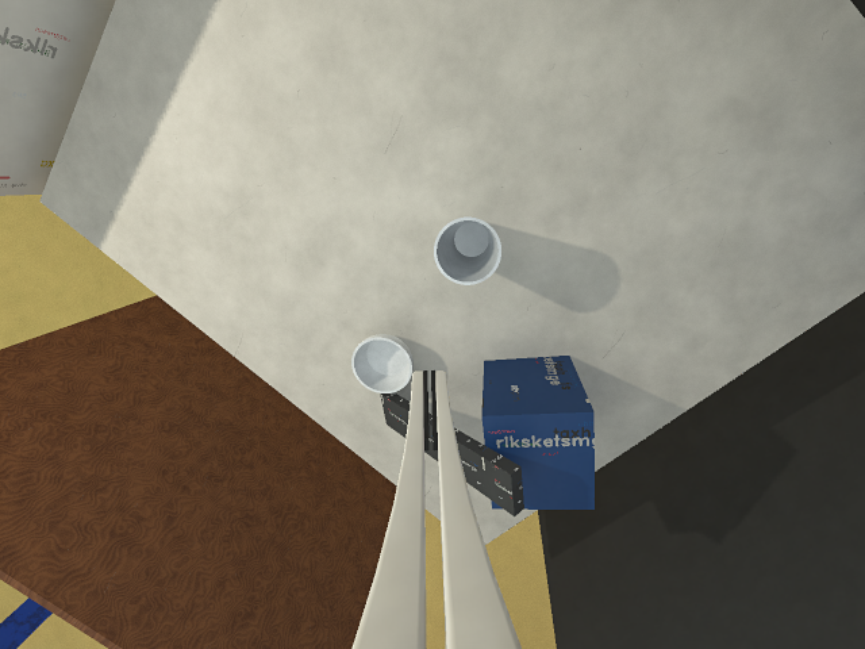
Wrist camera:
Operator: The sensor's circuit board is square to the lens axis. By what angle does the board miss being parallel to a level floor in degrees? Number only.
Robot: 22
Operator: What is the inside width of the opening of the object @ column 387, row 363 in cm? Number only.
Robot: 7.4
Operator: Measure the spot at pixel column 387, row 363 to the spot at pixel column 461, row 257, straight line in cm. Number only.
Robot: 17.9
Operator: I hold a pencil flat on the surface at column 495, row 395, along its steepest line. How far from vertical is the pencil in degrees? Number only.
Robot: 0
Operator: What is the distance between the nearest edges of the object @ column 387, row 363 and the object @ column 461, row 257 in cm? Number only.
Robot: 12.4
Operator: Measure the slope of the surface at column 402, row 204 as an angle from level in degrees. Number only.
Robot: 0
